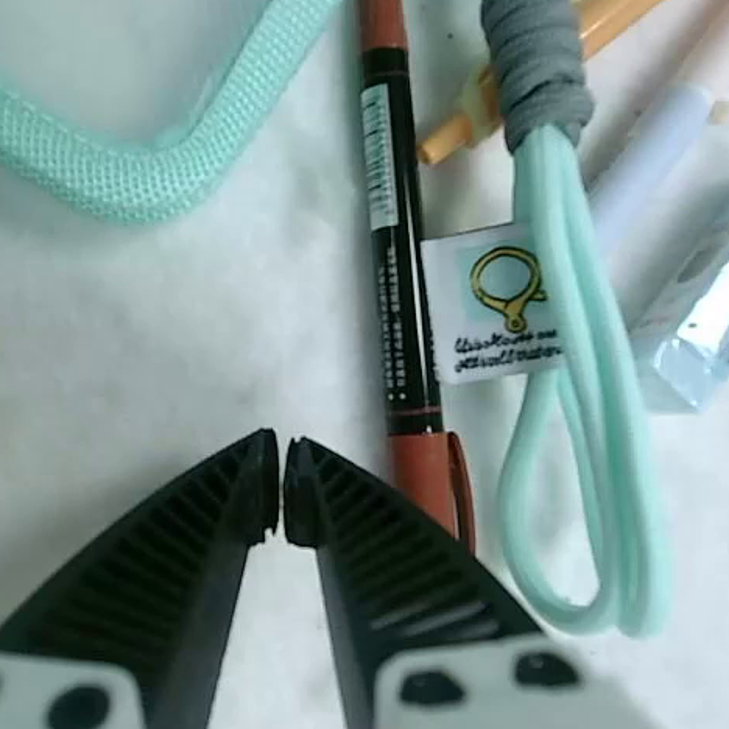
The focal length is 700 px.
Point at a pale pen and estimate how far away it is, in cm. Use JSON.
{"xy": [655, 145], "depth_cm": 15.5}
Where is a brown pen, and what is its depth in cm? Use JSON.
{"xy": [397, 254], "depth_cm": 15.6}
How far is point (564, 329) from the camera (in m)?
0.136
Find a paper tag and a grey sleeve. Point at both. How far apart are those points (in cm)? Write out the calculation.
Paper tag: pixel (491, 309), depth ≈ 15.0 cm
Grey sleeve: pixel (536, 69), depth ≈ 13.8 cm
Offset in the image plane ≈ 4.6 cm
Depth offset = 15.0 − 13.8 = 1.2 cm
Total distance = √(offset in the image plane² + depth offset²) = √(4.6² + 1.2²) = 4.8 cm
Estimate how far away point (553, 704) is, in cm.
7.1
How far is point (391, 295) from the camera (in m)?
0.157
